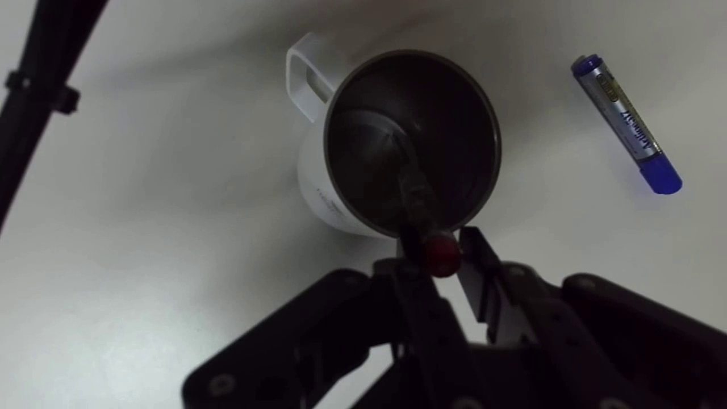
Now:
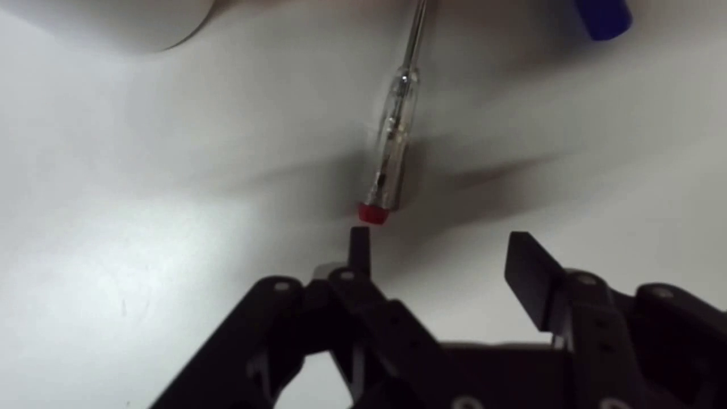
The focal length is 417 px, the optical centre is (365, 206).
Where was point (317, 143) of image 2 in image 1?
hidden
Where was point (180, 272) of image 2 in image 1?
hidden
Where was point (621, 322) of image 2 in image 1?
on the gripper
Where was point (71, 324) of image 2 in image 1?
out of view
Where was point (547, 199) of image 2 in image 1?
hidden
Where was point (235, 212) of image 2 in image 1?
hidden
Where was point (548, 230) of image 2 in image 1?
hidden
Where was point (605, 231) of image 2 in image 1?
hidden
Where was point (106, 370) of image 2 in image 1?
out of view
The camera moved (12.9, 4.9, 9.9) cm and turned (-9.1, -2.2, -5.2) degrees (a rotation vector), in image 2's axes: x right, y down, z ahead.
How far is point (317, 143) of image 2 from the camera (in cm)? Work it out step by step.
In image 1: hidden, so can't triangulate
Depth: about 20.6 cm
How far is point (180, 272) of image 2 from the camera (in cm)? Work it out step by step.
In image 1: hidden, so can't triangulate
Depth: about 20.1 cm
